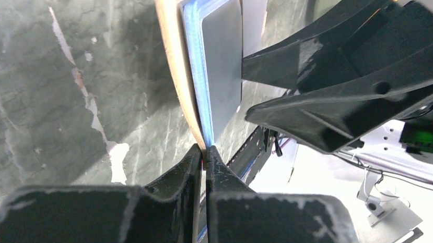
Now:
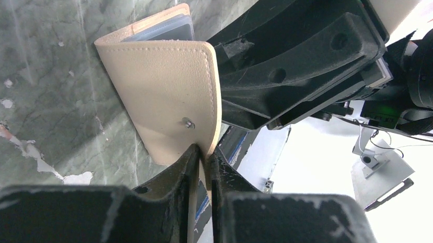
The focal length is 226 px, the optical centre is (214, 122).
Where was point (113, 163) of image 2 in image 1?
[147, 144]
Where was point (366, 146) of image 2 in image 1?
[371, 193]
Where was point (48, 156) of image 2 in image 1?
[102, 116]
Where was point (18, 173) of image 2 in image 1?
[77, 123]
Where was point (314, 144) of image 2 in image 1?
[317, 187]
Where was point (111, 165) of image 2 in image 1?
[145, 145]
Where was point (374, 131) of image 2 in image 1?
[379, 176]
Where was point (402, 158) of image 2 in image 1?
[409, 207]
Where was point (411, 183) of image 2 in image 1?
[421, 233]
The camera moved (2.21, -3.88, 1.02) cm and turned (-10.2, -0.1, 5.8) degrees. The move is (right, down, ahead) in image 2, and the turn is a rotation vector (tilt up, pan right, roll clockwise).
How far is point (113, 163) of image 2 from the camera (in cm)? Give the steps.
Same point in image 1: (147, 144)
Lens distortion: small
Without the rotation = (147, 144) rotated by (10.2, 0.1, -5.8) degrees = (148, 110)
Disparity in y = 110 - 163 = -53 px
Pixels from centre = 110 - 122 = -12 px
Depth = (focal length × move down - pixels from centre × move ahead) / disparity = (226 × (-3.88) - (-12) × 1.02) / (-53) = (-876.88 - (-12.24)) / (-53) = -864.64 / (-53) = 16.3 cm
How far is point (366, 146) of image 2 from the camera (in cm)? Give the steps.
Same point in image 1: (371, 193)
Lens distortion: small
Without the rotation = (371, 193) rotated by (10.2, 0.1, -5.8) degrees = (371, 135)
Disparity in y = 135 - 146 = -11 px
Pixels from centre = 135 - 122 = 13 px
Depth = (focal length × move down - pixels from centre × move ahead) / disparity = (226 × (-3.88) - 13 × 1.02) / (-11) = (-876.88 - 13.26) / (-11) = -890.14 / (-11) = 80.9 cm
